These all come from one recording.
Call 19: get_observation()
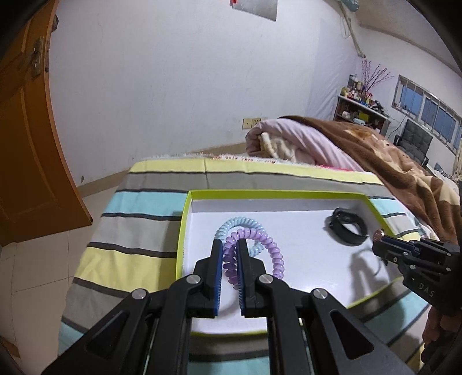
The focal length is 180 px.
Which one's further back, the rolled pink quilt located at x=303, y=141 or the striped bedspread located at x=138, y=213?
The rolled pink quilt
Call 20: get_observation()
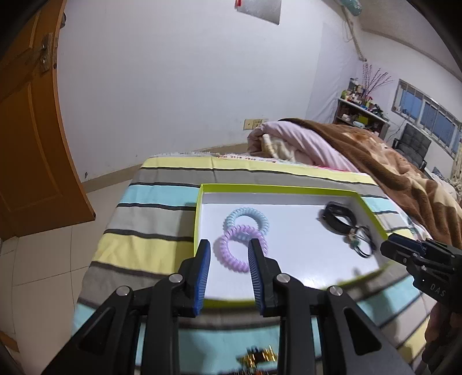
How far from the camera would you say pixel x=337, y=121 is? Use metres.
1.872 m
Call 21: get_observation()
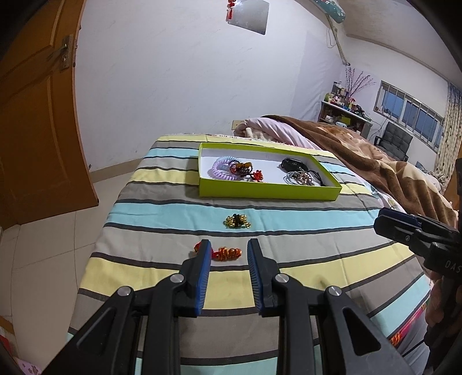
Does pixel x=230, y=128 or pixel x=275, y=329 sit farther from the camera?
Pixel x=230, y=128
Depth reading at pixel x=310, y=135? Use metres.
0.718 m
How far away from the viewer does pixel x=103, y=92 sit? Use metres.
0.773 m
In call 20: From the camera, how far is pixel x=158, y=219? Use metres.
0.218 m
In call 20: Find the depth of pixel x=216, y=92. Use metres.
1.056 m
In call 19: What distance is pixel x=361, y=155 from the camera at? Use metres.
0.504 m
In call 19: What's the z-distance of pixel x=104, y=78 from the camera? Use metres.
0.625 m
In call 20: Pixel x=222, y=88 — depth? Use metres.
1.051 m
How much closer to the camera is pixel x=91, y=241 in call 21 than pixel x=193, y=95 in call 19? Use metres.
0.292 m
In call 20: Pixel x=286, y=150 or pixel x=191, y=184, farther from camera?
Pixel x=286, y=150
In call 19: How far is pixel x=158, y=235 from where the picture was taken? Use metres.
0.186 m
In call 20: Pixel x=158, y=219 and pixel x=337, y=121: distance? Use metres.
2.500 m
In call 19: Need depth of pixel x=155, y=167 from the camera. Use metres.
0.291 m
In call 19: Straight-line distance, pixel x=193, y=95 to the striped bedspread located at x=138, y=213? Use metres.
1.027 m
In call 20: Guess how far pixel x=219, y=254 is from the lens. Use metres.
0.188 m
